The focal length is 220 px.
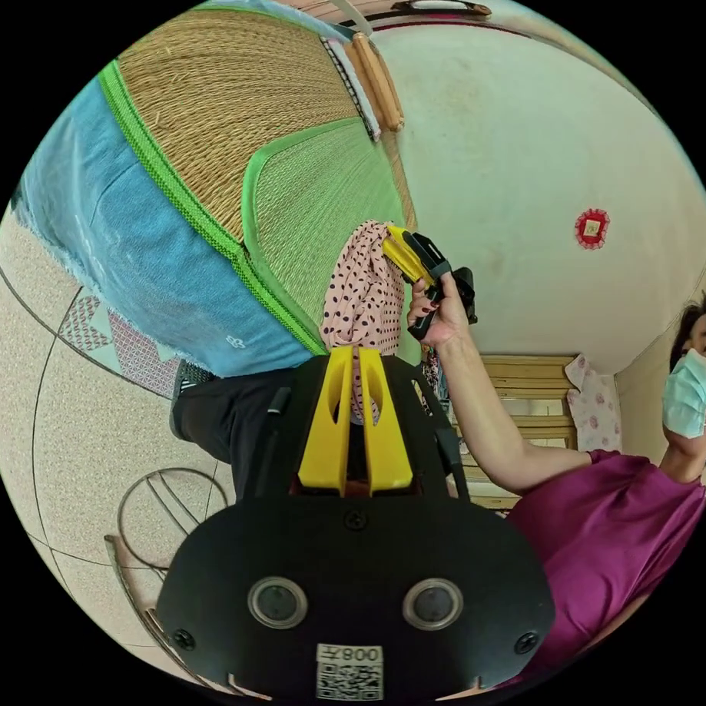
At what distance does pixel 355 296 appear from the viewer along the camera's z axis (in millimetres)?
379

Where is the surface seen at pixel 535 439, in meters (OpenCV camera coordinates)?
(2.142, 1.006, 1.861)

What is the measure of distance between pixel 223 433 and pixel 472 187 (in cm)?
168.4

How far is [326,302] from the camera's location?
0.354 metres

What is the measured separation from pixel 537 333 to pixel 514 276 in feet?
3.293

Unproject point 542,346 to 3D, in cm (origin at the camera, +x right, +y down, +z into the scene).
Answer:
(245.5, -9.2, 214.1)

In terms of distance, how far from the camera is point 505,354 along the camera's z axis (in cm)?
251.0

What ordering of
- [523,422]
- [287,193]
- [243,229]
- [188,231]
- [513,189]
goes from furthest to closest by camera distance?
[523,422] → [513,189] → [287,193] → [243,229] → [188,231]

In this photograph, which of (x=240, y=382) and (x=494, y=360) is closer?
(x=240, y=382)

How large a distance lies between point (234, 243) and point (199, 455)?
3.386 feet

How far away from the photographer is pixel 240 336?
0.891ft

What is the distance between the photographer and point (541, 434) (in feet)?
6.083

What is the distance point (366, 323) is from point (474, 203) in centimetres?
140.3

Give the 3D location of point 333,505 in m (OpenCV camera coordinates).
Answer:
(-0.006, 0.042, 0.051)

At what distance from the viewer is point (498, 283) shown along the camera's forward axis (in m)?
1.603

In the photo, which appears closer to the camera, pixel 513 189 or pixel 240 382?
pixel 240 382

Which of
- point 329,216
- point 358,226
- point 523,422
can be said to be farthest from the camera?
point 523,422

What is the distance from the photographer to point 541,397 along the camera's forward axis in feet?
6.614

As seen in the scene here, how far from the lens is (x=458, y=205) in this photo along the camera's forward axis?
3.755 feet

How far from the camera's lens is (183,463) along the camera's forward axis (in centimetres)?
71.4

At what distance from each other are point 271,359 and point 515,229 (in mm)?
1761

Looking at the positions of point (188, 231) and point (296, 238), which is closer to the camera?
point (188, 231)

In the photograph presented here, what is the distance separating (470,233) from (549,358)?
2183mm
